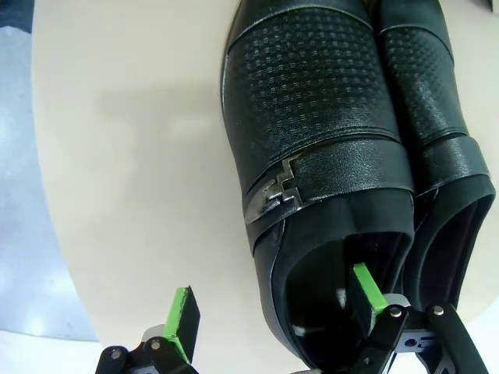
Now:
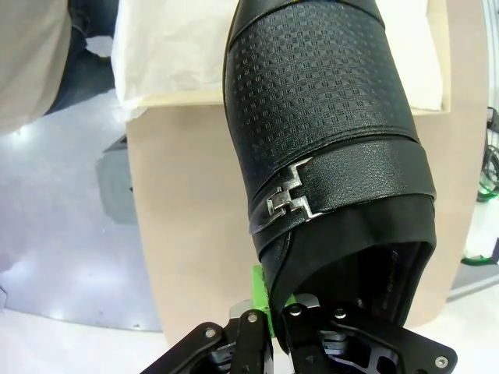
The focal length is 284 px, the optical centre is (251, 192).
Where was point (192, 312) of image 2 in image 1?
hidden
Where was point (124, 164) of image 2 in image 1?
hidden
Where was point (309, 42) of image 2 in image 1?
moved
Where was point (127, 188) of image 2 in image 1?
hidden
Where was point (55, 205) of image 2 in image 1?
[8, 203]
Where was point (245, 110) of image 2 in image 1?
on the gripper
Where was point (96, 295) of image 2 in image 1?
[62, 305]
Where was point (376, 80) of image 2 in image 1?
moved
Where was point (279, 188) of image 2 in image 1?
moved
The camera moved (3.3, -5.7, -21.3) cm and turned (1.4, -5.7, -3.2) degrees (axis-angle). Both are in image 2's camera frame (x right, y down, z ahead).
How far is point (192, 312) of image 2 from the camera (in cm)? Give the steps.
In image 1: hidden, so can't triangulate
Depth ≈ 45.2 cm
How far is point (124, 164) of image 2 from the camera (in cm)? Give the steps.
In image 1: hidden, so can't triangulate
Depth ≈ 84.4 cm
